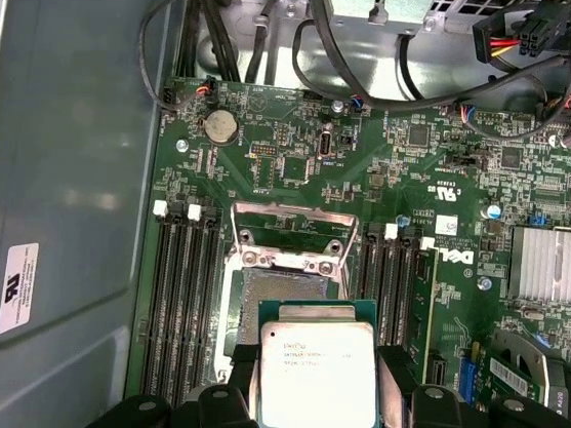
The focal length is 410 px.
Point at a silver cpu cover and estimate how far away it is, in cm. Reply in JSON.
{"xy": [555, 263], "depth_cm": 23.1}
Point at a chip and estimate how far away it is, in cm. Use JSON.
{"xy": [417, 135], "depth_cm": 25.2}
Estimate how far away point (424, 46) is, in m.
0.269
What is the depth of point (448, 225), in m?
0.248
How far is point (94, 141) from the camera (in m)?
0.183
